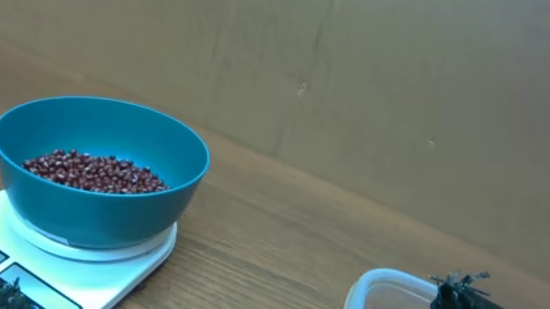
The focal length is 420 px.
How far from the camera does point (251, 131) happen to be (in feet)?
2.20

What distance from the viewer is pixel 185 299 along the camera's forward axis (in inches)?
13.53

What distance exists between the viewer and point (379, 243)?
1.753ft

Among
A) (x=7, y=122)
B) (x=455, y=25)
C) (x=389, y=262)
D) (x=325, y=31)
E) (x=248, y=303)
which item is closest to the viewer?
(x=7, y=122)

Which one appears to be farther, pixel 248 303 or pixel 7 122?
pixel 248 303

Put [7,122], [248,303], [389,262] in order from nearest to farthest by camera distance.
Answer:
[7,122] < [248,303] < [389,262]

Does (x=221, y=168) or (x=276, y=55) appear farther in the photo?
(x=276, y=55)

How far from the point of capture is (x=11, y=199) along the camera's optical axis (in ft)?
0.93

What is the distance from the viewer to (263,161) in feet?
2.10

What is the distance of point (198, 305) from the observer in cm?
34.3

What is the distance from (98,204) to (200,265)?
14.8 cm

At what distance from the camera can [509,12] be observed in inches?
20.90

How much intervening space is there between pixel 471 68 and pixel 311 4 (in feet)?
0.73

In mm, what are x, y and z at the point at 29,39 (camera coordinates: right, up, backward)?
(-470, 221, -756)

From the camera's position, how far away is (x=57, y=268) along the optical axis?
296 millimetres

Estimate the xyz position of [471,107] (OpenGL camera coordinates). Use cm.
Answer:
(25.0, 6.1, -57.1)

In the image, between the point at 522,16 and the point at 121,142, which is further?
the point at 522,16

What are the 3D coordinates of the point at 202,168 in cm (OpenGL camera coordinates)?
(-6.1, -1.1, -34.7)

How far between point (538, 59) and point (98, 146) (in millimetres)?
516

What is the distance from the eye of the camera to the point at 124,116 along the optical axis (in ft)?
1.31

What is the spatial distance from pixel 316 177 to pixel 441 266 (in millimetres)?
209

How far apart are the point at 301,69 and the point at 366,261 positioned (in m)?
0.29

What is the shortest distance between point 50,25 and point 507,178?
0.78 m
